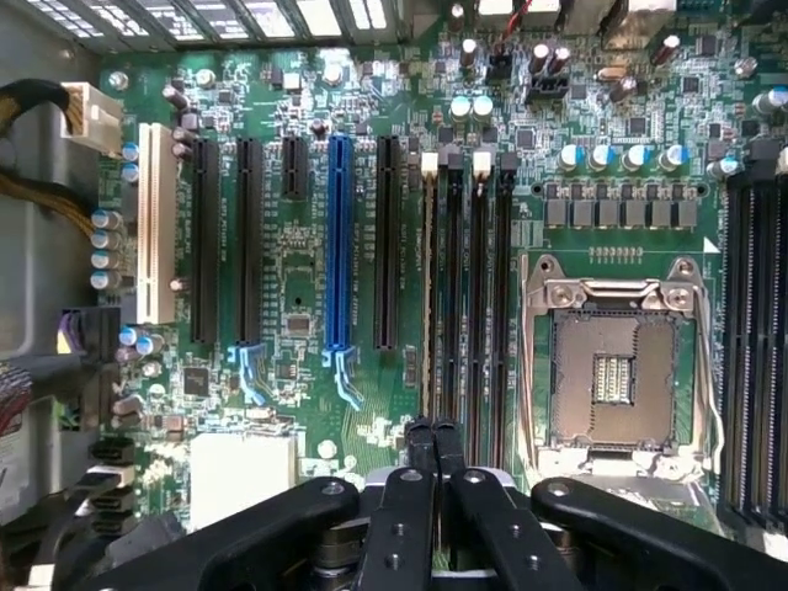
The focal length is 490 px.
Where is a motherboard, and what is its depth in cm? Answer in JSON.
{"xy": [461, 224], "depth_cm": 20.4}
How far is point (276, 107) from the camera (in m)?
0.215
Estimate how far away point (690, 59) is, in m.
0.198
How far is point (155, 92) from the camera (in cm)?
21.9
